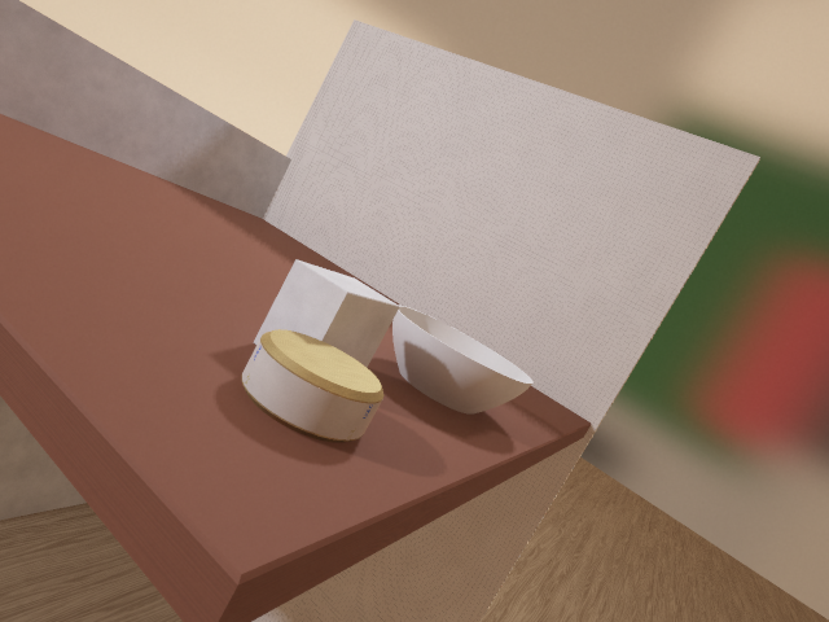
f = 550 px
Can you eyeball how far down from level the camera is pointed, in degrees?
6
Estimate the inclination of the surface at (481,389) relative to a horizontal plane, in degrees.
61
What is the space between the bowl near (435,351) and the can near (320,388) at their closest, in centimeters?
13.1
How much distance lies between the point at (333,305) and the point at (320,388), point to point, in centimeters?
9.8
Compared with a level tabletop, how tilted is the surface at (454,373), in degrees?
62
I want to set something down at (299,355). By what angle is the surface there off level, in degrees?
0
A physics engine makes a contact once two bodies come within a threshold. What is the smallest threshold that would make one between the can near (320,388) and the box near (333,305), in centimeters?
0.6
